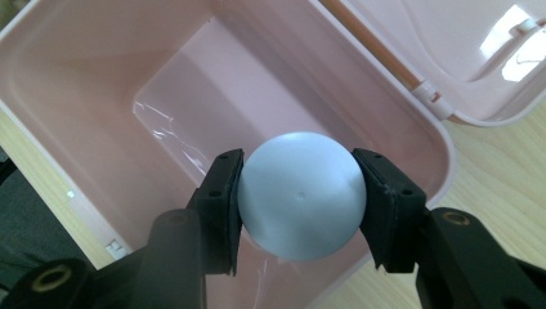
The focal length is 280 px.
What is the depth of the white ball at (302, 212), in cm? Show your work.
True size ≈ 3.9 cm
Edges: (302, 133), (302, 259)
Apparent size = 259 - 133 = 126 px
Distance = focal length · true size / apparent size = 280 · 3.9 / 126 = 8.7 cm
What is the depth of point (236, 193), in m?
0.087
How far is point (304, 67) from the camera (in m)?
0.255
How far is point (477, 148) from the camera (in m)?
0.247
